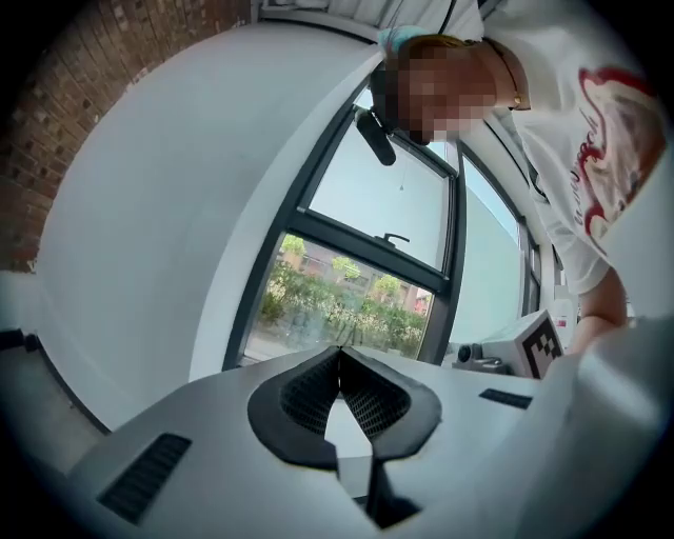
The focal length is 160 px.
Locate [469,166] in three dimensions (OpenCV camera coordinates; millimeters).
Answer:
(1179, -924, 1053)

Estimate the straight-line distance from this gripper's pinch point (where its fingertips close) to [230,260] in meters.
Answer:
0.334

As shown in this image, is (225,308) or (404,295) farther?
(404,295)

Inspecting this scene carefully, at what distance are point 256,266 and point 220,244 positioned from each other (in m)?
0.247

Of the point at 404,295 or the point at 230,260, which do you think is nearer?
the point at 230,260

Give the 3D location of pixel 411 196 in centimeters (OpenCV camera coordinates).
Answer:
(40.2, -40.3, 79.7)

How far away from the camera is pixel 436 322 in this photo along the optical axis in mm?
760

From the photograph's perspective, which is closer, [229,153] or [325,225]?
[229,153]

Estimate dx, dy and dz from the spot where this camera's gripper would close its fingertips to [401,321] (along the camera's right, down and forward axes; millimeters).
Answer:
(318, 224, 663)

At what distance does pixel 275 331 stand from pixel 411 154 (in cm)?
126.0

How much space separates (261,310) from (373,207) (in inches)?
26.83

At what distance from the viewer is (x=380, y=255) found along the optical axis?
0.692 meters

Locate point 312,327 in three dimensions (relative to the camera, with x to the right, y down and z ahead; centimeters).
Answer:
(-11.6, 25.9, 66.0)

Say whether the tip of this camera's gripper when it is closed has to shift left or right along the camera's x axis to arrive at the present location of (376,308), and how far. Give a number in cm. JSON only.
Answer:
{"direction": "right", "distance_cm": 17.2}

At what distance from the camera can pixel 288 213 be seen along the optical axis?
0.553 metres

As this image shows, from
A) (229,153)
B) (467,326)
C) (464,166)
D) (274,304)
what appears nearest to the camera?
(229,153)

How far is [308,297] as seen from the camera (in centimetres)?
66.7

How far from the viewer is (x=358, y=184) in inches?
28.22

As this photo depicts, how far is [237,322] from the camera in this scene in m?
0.466

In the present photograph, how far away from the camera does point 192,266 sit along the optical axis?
240 mm

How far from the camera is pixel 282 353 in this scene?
2.022 ft

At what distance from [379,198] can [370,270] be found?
14.18 inches

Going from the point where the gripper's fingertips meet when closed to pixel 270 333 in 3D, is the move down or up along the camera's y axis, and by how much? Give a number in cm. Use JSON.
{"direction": "down", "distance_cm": 22.1}

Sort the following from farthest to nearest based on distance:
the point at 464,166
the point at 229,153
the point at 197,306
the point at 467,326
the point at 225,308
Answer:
the point at 464,166 > the point at 467,326 > the point at 225,308 > the point at 229,153 > the point at 197,306

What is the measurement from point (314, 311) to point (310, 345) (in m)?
0.157

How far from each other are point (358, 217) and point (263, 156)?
48.1 cm

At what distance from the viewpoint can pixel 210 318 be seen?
29.1 cm
